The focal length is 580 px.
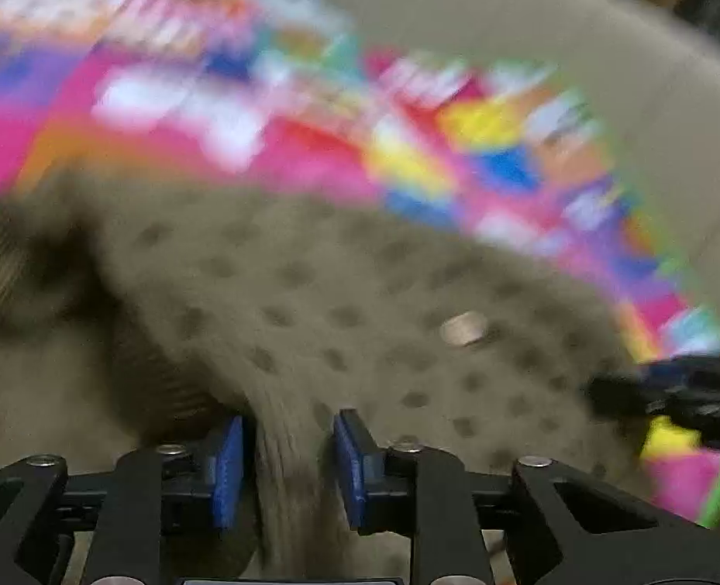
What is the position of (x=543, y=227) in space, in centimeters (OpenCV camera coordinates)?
(22.4, -7.7, 67.8)

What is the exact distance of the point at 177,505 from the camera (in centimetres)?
8.6

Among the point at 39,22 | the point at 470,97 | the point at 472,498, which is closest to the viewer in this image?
the point at 472,498

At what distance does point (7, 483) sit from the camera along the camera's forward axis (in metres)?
0.08

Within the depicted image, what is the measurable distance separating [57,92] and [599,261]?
0.59 m

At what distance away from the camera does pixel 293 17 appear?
967mm

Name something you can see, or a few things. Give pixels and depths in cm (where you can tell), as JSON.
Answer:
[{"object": "beige sofa", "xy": [635, 97], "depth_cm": 70.3}, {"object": "olive-green dotted corduroy garment", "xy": [363, 314]}]

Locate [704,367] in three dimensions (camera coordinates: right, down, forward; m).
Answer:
(0.208, 0.045, 0.302)

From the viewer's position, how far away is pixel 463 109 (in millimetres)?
828

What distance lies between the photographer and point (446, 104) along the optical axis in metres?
0.84

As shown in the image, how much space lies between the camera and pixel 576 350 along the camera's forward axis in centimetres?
26.9

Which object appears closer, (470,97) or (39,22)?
(39,22)

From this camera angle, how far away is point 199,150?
407mm

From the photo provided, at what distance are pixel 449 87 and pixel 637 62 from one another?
0.30 metres

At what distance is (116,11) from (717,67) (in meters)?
0.78

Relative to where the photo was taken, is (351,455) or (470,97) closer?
(351,455)

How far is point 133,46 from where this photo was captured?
0.55m

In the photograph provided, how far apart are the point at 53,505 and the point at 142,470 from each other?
1.6 cm
